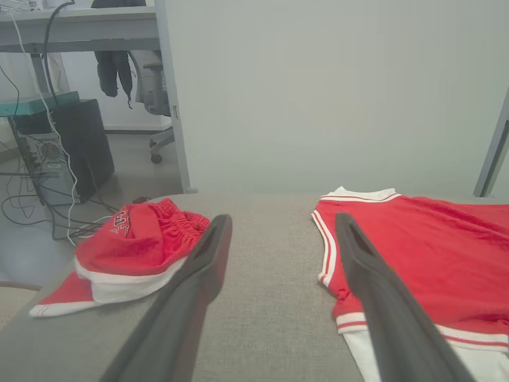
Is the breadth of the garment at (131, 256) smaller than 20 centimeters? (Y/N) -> Y.
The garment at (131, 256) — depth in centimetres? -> 27.7 centimeters.
